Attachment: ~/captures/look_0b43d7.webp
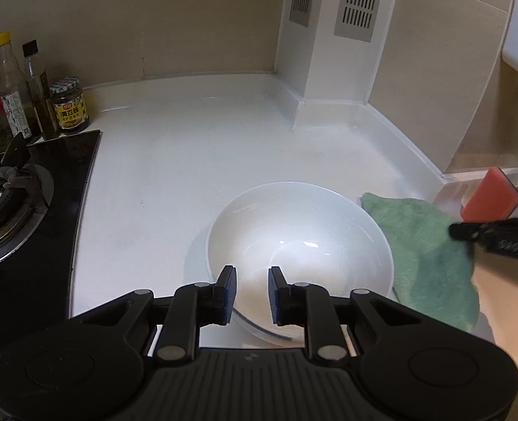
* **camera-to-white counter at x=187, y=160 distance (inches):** 15.7
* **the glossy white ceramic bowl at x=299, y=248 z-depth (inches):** 11.3
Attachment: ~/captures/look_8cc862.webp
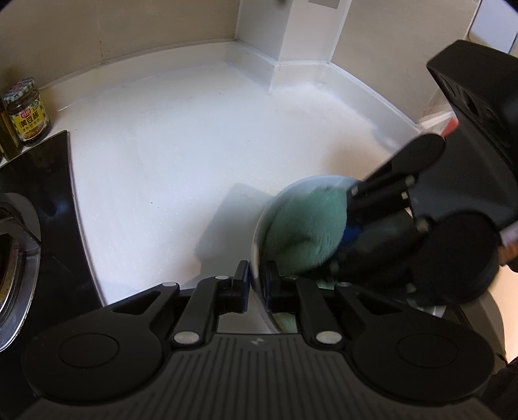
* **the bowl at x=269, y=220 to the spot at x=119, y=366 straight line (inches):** 5.7
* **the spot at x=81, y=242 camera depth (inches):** 7.5
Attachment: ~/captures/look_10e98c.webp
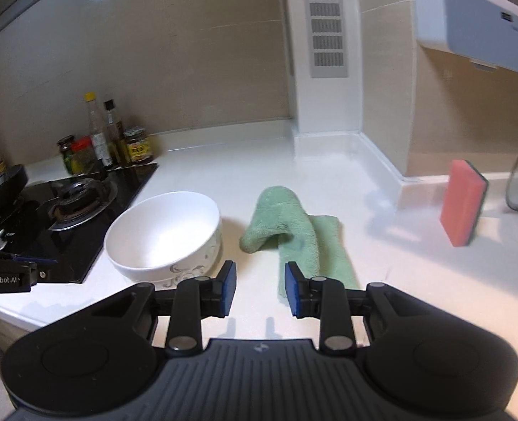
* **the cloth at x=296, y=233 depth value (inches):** 11.9
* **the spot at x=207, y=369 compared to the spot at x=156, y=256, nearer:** spot at x=207, y=369
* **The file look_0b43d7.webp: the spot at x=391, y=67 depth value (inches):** 16.2
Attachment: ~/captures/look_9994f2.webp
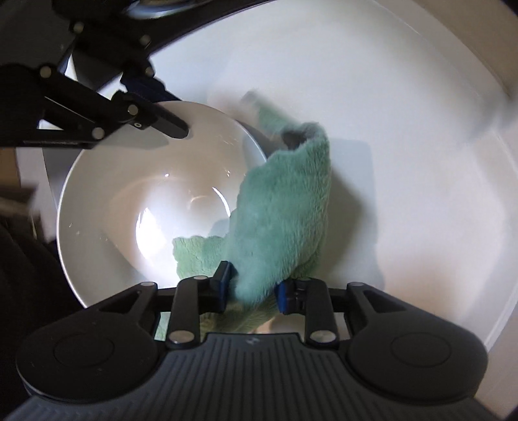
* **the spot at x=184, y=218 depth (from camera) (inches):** 8.2
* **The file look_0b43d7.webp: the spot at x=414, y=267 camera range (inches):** 10.4
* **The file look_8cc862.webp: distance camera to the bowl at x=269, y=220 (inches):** 6.9
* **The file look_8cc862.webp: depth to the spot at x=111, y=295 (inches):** 6.9
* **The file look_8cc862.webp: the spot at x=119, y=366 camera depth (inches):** 1.7
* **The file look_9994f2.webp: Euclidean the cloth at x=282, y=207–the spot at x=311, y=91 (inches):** 7.9
